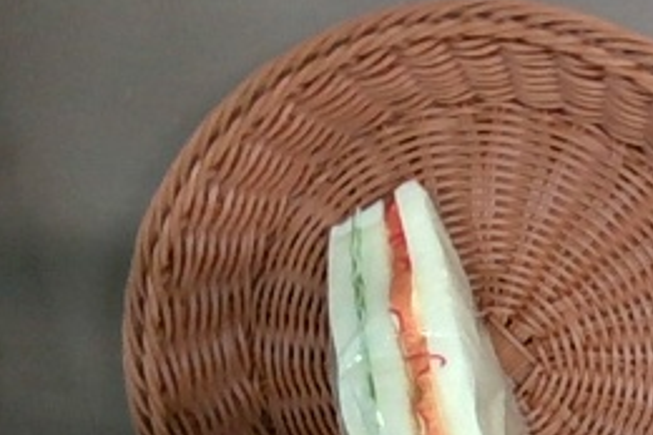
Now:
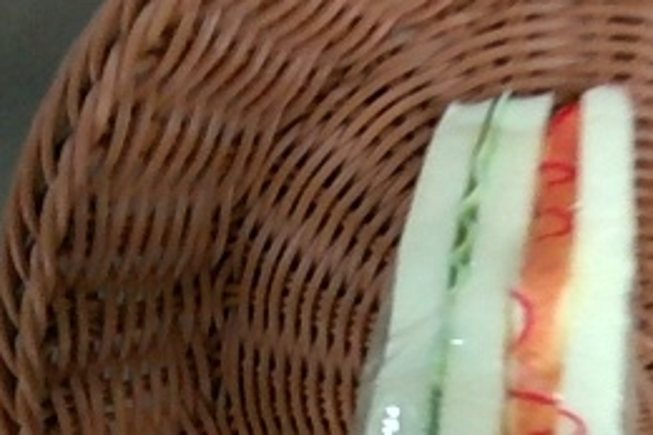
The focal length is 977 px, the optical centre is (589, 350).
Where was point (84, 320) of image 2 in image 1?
[189, 428]
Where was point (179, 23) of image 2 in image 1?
[174, 248]
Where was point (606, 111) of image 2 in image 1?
[409, 196]
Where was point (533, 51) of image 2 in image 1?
[367, 179]
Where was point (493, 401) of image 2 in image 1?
[396, 366]
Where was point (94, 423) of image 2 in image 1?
out of view
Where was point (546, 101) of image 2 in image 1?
[380, 204]
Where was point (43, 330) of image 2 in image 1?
out of view
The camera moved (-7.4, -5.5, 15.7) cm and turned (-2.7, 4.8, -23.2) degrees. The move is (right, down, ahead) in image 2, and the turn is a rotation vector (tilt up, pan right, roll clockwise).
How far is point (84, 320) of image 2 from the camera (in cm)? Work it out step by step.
Match in image 1: (189, 428)
Lens distortion: small
Without the rotation = (189, 428) rotated by (2.7, -4.8, 23.2) degrees = (102, 198)
Shift in y = 198 - 320 = -122 px
Pixels from centre = 198 - 350 = -152 px
Depth = (focal length * move down - pixels from centre * move ahead) / shift = (977 * (-5.5) - (-152) * 15.7) / (-122) = (-5373.5 - (-2386.4)) / (-122) = -2987.1 / (-122) = 24.5 cm
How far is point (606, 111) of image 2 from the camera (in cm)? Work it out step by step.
Match in image 1: (409, 196)
Lens distortion: small
Without the rotation = (409, 196) rotated by (2.7, -4.8, 23.2) degrees = (410, 70)
Shift in x = 410 - 606 = -196 px
Pixels from centre = 410 - 589 = -179 px
Depth = (focal length * move right - pixels from centre * move ahead) / shift = (977 * (-7.4) - (-179) * 15.7) / (-196) = (-7229.8 - (-2810.3)) / (-196) = -4419.5 / (-196) = 22.5 cm
